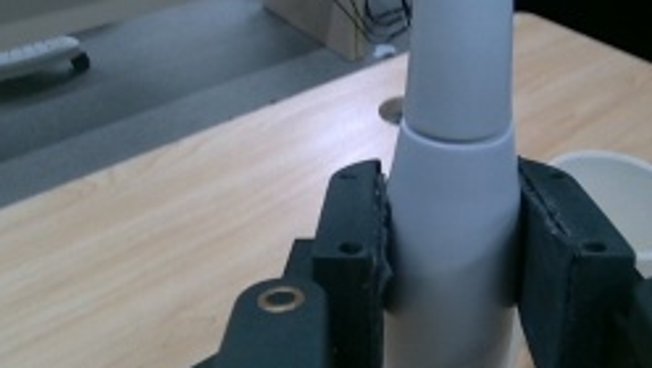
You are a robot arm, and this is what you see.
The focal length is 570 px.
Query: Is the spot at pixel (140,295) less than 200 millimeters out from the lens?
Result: No.
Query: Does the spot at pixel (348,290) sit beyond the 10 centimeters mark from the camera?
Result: No.
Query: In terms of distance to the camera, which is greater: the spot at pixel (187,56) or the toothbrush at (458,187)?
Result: The spot at pixel (187,56).
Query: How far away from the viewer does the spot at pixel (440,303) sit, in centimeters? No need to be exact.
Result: 9 centimeters.
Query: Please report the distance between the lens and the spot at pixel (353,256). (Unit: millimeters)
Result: 75 millimeters.
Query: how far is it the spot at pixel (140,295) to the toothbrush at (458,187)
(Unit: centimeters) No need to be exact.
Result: 32 centimeters.
